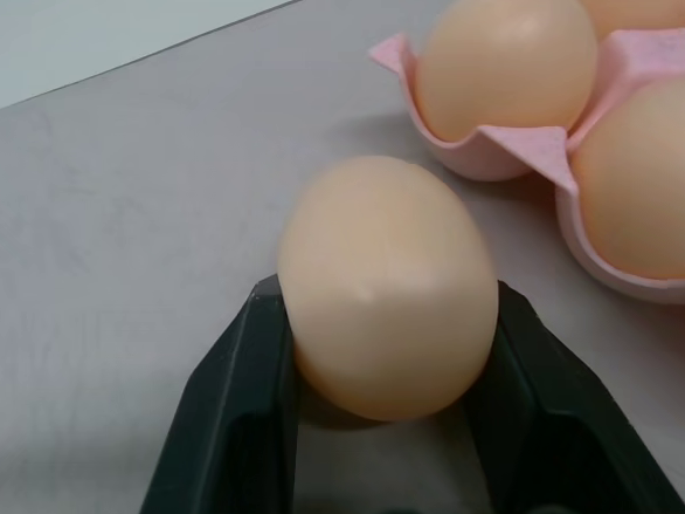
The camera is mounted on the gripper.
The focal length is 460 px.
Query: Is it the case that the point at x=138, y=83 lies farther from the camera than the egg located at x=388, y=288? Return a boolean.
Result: true
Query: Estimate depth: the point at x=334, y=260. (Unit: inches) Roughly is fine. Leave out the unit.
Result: 3
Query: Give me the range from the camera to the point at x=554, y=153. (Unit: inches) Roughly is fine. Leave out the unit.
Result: 3
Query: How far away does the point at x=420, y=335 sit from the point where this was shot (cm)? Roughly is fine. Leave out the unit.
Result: 6
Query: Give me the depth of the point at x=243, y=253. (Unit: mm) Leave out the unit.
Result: 104
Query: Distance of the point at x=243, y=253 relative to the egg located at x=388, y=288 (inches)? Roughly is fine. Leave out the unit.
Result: 2
